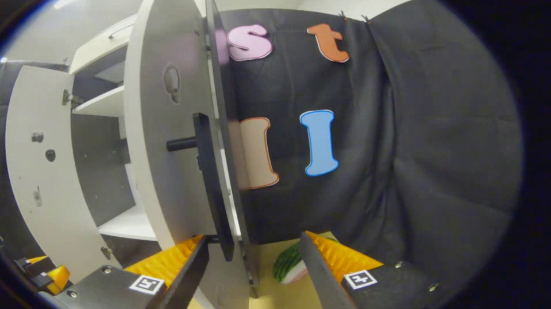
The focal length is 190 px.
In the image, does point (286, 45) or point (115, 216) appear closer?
point (115, 216)

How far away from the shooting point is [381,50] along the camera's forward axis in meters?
0.68

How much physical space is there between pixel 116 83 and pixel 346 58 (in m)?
1.05

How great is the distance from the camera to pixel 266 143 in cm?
70.9

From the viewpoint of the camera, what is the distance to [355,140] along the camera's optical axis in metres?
0.74

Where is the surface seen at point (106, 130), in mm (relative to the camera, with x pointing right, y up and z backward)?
(-636, 114, -475)

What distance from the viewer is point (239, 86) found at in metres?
0.67

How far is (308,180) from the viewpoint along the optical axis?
747 mm

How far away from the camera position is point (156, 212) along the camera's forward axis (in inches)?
3.86

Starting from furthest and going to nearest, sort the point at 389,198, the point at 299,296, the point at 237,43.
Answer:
the point at 389,198 > the point at 237,43 > the point at 299,296

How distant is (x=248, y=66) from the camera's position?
65.8cm

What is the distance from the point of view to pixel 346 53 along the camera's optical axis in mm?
700

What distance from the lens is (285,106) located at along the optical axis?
0.70 meters

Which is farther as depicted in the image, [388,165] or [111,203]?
[388,165]

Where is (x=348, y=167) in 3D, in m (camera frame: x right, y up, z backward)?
(0.319, -0.062, -0.754)

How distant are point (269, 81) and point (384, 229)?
3.409ft

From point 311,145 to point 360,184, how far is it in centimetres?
31.9

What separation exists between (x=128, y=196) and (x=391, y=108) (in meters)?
1.25

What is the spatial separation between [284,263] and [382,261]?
788mm

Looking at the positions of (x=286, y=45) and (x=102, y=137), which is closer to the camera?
(x=102, y=137)

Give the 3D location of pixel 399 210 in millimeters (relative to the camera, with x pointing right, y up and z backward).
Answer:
(658, -314, -753)

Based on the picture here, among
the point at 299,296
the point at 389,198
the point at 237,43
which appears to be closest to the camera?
the point at 299,296

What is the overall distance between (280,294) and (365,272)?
58.6 centimetres
